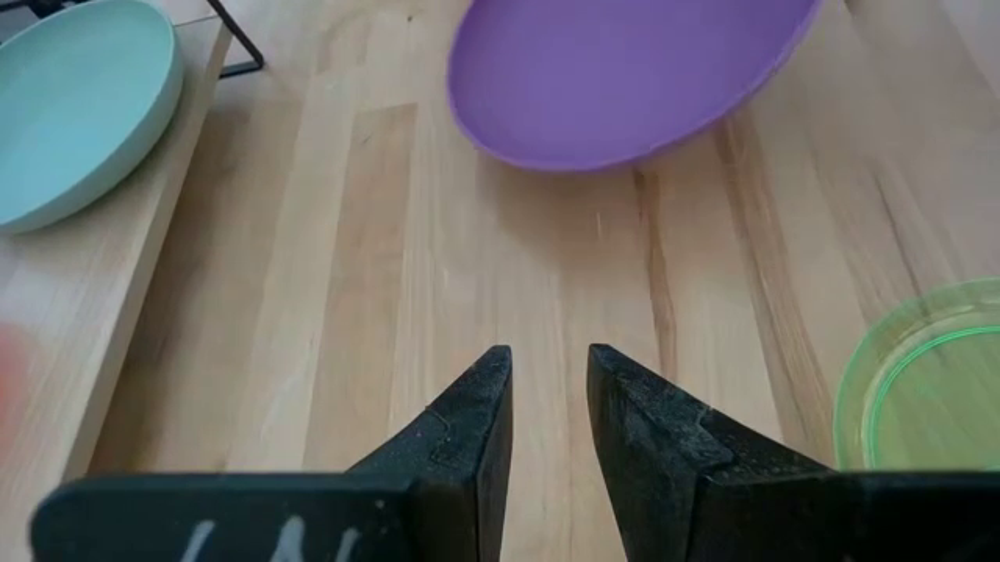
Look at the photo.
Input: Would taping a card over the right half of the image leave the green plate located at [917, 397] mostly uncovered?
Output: no
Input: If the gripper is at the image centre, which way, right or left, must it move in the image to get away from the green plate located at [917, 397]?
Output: left
